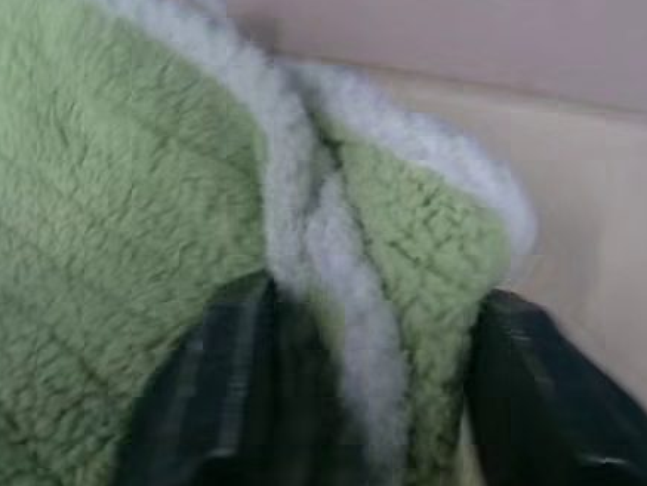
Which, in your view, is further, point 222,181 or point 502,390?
point 222,181

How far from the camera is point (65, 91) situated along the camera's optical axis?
10.5 centimetres

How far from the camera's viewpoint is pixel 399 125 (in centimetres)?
9.3

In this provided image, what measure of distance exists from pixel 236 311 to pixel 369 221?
0.080 feet

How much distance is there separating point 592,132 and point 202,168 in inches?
3.53

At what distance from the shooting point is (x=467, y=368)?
0.278ft

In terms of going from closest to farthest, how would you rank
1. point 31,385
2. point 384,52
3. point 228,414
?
point 228,414, point 31,385, point 384,52

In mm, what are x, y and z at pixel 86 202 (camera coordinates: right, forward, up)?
(-41, 101, 7)

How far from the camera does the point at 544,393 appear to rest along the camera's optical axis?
0.068 m

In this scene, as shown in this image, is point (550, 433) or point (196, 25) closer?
point (550, 433)

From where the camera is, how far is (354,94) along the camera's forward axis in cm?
9.7

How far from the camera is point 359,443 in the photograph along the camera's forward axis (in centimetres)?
8.1

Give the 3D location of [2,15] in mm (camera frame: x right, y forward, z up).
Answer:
(-62, 110, 44)

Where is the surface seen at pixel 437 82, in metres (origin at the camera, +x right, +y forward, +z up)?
(0.029, 0.146, 0.040)

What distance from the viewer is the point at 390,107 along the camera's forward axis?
9.5 cm

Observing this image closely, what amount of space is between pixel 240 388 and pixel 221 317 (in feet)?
0.047

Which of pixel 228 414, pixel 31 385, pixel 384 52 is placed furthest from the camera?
pixel 384 52

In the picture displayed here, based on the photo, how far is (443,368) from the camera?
3.26 inches

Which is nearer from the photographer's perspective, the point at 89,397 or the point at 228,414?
the point at 228,414

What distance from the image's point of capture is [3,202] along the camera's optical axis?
103mm

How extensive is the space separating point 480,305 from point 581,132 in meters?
0.071

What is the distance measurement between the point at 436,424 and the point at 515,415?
13mm
